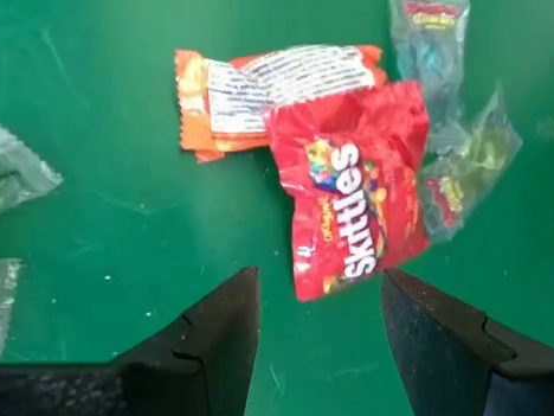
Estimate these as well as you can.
Q: Operator question: how far should I jog the arm left/right and up/down to center on the orange packet at column 230, row 90?
A: Jog 1 inch to the left and 2 inches up.
Q: Tell me how far the end effector's fingertips are from the red candy packet at column 348, row 136.
A: Around 2 inches to the red candy packet at column 348, row 136.
Q: Along the direction of approach, how far does the orange packet at column 230, row 90 lie ahead of the tips?
A: Roughly 2 inches.
